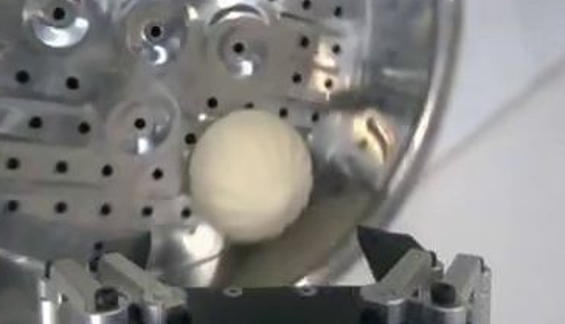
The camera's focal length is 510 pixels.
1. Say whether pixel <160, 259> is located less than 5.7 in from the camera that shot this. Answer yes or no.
no
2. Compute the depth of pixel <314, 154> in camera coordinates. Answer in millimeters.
Pixel <314, 154> sits about 331 mm away.
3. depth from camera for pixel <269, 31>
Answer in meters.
It's 0.301 m away.
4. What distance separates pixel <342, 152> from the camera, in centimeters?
I'd say 32.2 cm.
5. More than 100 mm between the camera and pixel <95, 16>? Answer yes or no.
yes
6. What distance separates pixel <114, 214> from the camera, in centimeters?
I'd say 28.8 cm.
